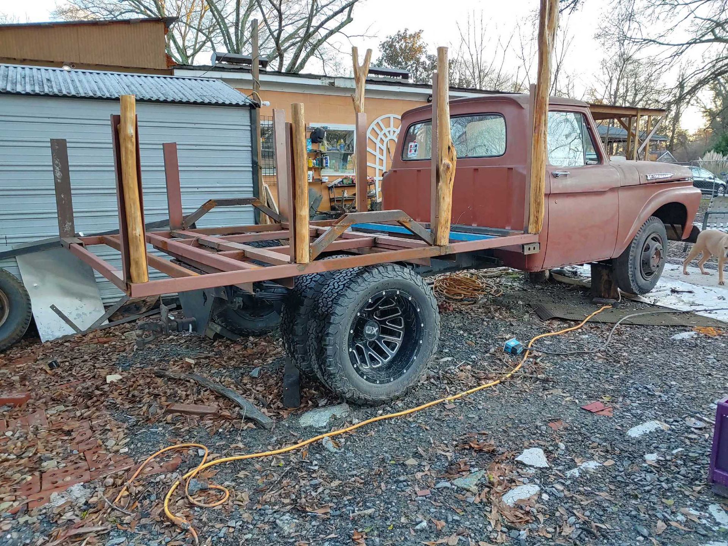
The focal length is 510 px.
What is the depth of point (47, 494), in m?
2.510
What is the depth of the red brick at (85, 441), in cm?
307.0
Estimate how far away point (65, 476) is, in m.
2.686
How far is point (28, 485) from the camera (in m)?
2.598
